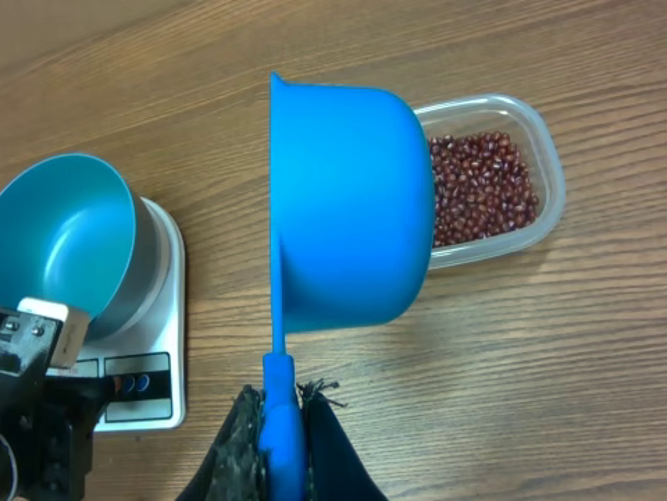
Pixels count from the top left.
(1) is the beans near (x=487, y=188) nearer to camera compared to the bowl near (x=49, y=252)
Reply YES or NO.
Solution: YES
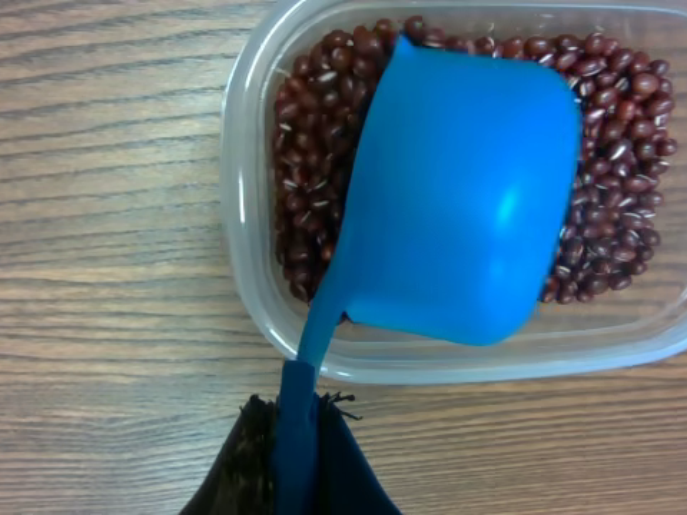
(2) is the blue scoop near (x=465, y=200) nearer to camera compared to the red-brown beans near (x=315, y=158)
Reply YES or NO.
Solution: YES
